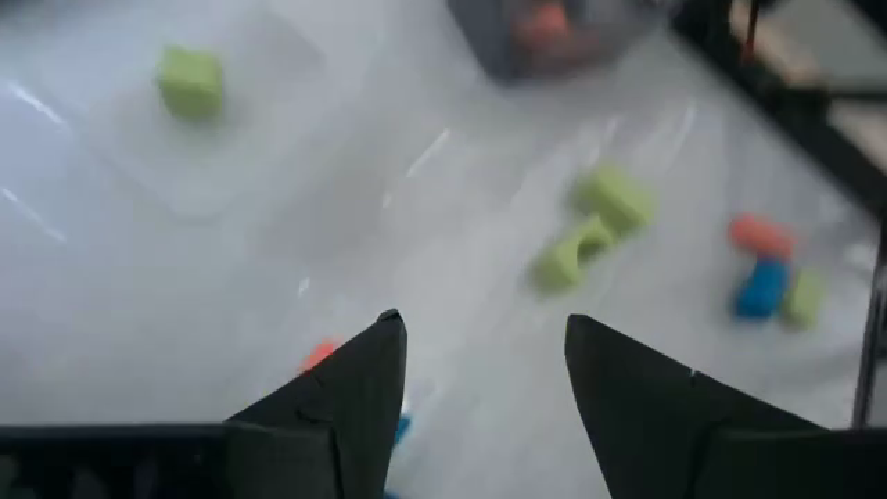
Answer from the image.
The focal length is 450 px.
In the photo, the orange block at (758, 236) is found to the right of the gripper.
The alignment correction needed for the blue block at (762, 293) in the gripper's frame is 27cm right and 12cm down.
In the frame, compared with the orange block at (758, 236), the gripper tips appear lower.
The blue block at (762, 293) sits 40cm from the gripper's fingertips.
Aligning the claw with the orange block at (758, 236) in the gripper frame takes 30cm right and 8cm down.
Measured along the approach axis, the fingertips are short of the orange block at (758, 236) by 33cm.
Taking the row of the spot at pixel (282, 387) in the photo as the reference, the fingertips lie above it.
